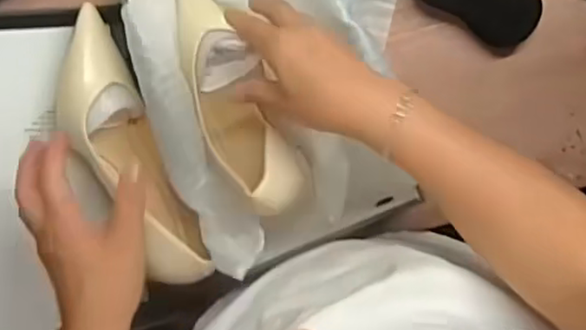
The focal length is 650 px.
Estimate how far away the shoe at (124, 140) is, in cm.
58.6
